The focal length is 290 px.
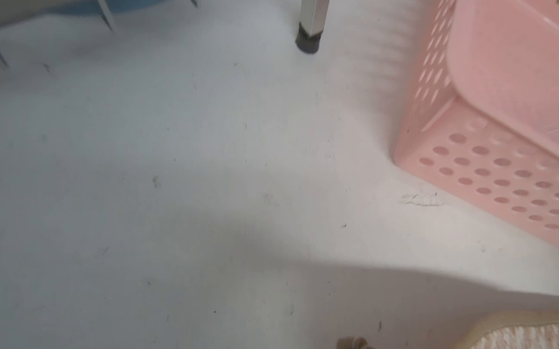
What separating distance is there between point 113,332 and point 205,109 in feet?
0.375

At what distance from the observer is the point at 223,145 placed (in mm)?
176

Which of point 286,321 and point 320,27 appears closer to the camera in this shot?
point 286,321

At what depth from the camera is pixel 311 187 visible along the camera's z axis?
0.174m

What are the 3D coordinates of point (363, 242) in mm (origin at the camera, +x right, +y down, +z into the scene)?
(52, 39, 167)

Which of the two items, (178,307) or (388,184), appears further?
(388,184)

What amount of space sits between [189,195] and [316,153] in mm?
77

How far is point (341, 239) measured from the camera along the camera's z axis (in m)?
0.166

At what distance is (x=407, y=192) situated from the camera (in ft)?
0.595

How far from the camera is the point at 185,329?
0.471ft

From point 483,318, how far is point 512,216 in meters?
0.068

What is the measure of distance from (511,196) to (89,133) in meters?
0.242

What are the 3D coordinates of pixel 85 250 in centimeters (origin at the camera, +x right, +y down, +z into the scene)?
(-8.8, 3.4, 15.0)

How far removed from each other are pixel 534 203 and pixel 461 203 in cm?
4.2

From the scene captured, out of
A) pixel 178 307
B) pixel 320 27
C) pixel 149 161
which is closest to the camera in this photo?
pixel 178 307

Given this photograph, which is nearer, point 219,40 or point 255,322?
point 255,322

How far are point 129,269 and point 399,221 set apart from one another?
15.0cm

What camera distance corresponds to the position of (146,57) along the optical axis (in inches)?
7.35

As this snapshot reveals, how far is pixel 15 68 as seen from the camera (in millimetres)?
174

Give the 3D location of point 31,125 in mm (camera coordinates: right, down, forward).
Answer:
(-119, -22, 166)

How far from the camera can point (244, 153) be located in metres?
0.176

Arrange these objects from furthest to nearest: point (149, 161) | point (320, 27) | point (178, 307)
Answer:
point (320, 27) > point (149, 161) > point (178, 307)

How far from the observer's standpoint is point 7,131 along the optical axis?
0.163 m
